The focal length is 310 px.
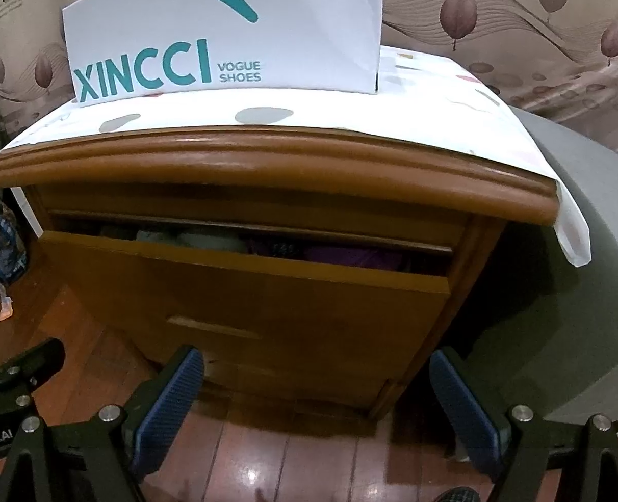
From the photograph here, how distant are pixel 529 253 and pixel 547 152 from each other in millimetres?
114

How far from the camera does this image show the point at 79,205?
0.229 m

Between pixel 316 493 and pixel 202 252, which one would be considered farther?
pixel 316 493

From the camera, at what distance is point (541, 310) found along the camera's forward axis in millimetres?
242

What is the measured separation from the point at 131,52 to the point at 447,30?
1.451 ft

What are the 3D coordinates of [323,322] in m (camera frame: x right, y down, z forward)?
(0.012, 0.059, 0.254)

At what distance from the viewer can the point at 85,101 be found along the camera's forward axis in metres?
0.230

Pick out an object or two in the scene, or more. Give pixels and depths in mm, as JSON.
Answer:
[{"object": "nightstand", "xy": [270, 172], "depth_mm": 150}, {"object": "drawer", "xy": [270, 309], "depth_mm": 252}]

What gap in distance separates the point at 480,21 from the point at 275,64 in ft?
1.274

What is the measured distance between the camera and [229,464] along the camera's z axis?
414 mm

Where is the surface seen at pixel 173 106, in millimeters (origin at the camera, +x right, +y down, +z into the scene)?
(-93, -99, 184)

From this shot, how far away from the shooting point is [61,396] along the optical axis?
0.461 meters

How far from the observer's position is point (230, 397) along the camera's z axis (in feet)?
1.646

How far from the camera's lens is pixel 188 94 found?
0.208 meters

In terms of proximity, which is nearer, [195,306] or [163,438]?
[163,438]

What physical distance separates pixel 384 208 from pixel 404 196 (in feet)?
0.143

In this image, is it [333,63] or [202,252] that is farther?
[202,252]

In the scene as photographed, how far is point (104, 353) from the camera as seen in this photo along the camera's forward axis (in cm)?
55.0
